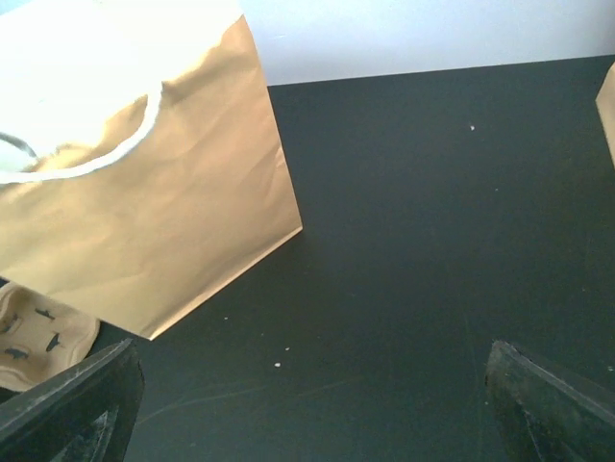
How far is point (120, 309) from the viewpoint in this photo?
1.101 ft

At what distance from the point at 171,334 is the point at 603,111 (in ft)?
1.858

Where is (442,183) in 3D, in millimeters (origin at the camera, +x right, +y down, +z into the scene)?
(165, -58, 447)

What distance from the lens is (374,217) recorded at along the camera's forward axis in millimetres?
439

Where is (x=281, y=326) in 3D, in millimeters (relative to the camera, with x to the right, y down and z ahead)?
(-23, 96, 382)

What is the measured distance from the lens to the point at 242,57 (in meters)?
0.239

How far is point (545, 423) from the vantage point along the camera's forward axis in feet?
0.242

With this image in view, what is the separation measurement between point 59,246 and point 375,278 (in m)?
0.280

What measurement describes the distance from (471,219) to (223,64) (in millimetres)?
305

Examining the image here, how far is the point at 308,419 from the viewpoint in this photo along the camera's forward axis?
323mm

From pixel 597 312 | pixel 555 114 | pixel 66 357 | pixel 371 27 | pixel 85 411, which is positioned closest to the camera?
pixel 85 411

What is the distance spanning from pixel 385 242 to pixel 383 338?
110mm

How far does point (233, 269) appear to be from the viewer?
1.360 ft

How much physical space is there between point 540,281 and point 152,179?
34.9cm

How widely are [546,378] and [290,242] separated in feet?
1.240

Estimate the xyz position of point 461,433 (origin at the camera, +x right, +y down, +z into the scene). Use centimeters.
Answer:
(12.4, 15.8, 29.2)

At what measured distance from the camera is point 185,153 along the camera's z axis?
26.1 cm

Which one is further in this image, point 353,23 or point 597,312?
point 353,23

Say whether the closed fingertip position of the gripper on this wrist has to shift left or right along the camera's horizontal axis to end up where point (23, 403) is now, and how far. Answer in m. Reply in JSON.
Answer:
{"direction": "left", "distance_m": 0.050}

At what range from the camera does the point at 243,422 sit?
1.094 feet

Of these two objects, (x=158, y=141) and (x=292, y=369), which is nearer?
(x=158, y=141)

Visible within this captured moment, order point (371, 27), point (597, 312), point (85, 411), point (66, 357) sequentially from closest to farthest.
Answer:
point (85, 411) → point (597, 312) → point (66, 357) → point (371, 27)

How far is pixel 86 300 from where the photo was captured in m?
0.302

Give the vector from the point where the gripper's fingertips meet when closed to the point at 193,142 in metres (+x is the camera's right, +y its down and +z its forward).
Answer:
(-0.079, -0.095, 0.163)

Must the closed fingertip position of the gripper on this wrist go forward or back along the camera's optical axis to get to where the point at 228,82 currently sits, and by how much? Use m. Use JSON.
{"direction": "forward", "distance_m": 0.149}

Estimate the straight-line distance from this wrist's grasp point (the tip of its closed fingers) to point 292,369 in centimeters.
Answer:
27.5

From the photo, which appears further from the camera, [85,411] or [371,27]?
[371,27]
